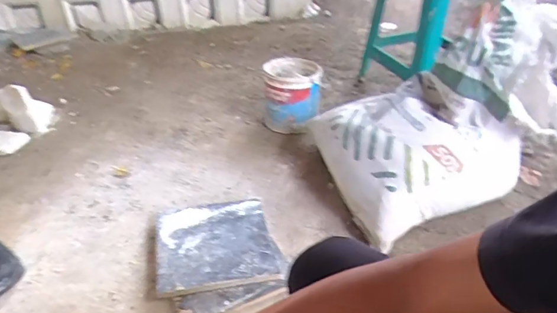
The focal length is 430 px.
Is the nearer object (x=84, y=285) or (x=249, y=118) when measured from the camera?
(x=84, y=285)

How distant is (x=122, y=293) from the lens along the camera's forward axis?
853mm

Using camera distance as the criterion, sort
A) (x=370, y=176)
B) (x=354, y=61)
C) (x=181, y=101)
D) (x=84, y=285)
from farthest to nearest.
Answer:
1. (x=354, y=61)
2. (x=181, y=101)
3. (x=370, y=176)
4. (x=84, y=285)

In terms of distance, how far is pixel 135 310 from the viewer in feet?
2.685

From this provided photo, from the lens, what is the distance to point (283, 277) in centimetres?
88.1

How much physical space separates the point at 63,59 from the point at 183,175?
0.878m

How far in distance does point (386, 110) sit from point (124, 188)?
69.5 centimetres

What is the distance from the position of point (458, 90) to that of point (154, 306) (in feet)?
2.661

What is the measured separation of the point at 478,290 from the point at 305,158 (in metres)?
0.922

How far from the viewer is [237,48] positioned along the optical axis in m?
1.822

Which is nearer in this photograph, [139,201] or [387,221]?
[387,221]

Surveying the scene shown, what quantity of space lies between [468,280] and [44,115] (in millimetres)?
1347

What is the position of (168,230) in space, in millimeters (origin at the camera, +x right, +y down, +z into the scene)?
(-244, 165, 948)

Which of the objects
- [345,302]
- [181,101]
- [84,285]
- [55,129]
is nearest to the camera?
[345,302]

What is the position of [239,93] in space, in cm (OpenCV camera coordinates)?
(-14.0, -22.8, 154.4)

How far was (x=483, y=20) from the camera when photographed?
0.930 meters

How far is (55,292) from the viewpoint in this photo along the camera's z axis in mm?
848

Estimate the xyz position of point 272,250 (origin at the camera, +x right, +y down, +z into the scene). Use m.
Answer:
(-0.012, 0.205, 0.935)

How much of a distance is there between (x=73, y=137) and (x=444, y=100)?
42.38 inches

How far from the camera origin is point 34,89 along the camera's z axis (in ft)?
5.084

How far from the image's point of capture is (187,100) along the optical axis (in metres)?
1.507

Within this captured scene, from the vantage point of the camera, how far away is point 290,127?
132.2cm
